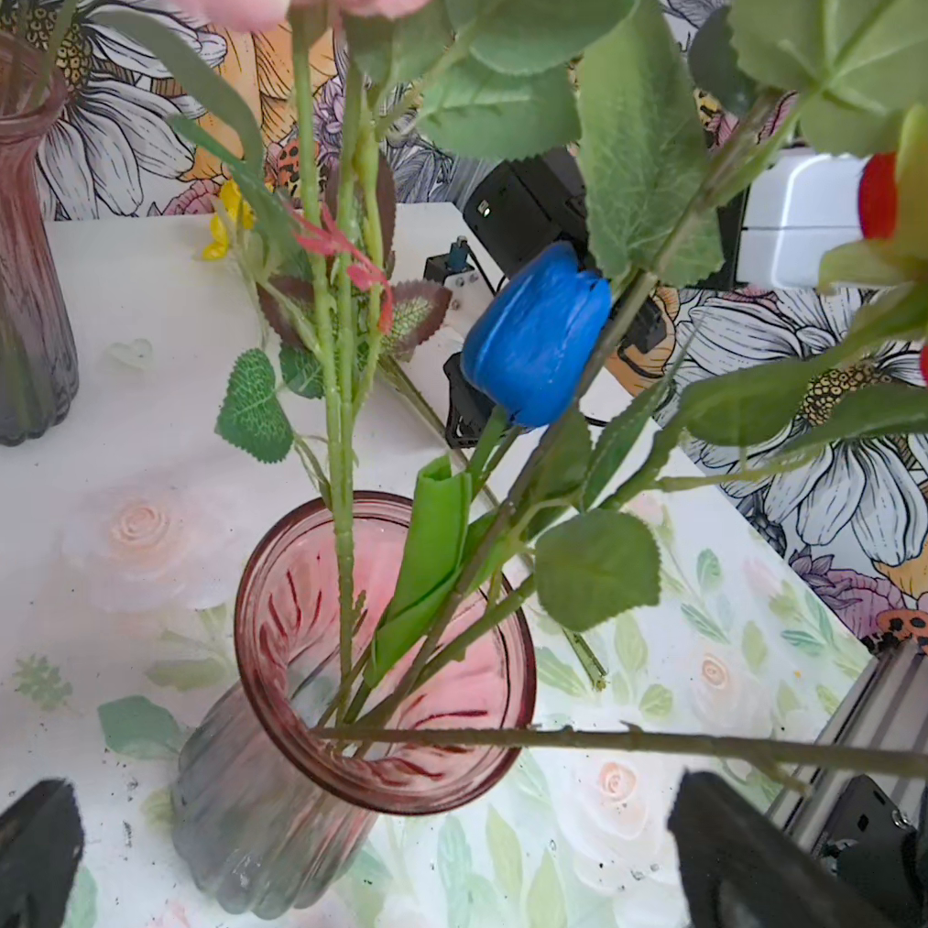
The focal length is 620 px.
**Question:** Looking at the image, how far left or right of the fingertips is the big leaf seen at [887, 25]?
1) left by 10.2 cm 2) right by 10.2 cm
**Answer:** 2)

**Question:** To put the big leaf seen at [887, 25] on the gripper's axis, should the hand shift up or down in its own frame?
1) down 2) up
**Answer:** 2)

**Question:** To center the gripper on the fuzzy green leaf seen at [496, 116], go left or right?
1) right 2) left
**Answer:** 1)

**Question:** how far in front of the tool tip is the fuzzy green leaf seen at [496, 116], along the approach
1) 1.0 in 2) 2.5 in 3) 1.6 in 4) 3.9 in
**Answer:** 4)

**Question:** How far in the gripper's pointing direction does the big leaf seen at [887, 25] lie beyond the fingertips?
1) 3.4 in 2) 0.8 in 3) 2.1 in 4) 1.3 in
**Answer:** 1)

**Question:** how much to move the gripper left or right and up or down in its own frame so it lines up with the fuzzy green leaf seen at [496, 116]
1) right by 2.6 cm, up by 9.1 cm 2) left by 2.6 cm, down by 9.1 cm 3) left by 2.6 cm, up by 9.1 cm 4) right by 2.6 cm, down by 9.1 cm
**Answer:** 1)

